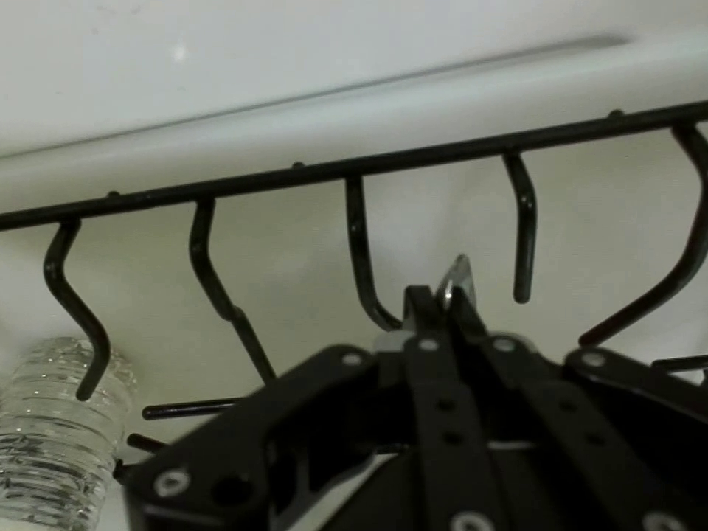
Question: Next: the spot at pixel x=422, y=46 or the spot at pixel x=95, y=408, which is closer to the camera? Answer in a sentence.
Answer: Of the spot at pixel x=422, y=46 and the spot at pixel x=95, y=408, nearest the camera position is the spot at pixel x=422, y=46.

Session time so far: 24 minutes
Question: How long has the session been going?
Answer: 24 minutes

Question: So is the spot at pixel x=676, y=226 further from the camera than 20 centimetres, would you say? True or false?
Answer: true

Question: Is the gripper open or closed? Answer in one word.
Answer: Closed

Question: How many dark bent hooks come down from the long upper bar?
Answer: Five hooks

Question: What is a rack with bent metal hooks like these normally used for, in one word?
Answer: Hanging

